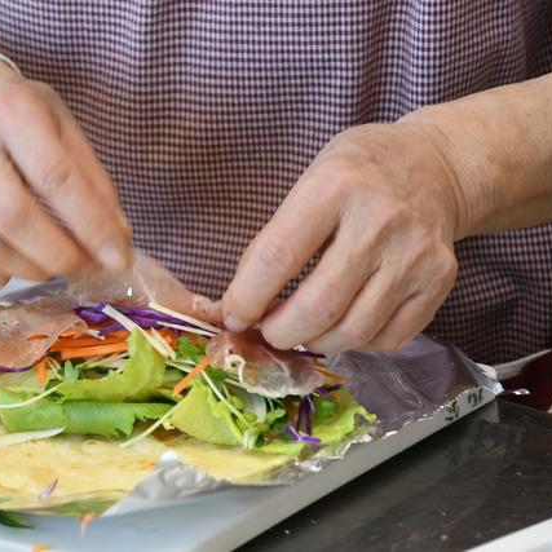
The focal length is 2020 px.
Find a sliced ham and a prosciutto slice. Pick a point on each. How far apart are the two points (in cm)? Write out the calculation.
Sliced ham: pixel (4, 335), depth: about 105.8 cm
Prosciutto slice: pixel (142, 290), depth: about 108.1 cm
Offset across the image: about 7.6 cm
Depth offset = 108.1 - 105.8 = 2.3 cm
Total distance = sqrt(offset across the image^2 + depth offset^2) = sqrt(7.6^2 + 2.3^2) = 7.9 cm
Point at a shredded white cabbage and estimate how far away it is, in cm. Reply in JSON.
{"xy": [8, 441], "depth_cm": 103.1}
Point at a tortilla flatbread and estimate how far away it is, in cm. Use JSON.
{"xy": [76, 458], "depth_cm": 102.2}
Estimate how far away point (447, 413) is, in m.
1.075
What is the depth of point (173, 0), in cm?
120.1
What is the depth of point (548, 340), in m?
1.265
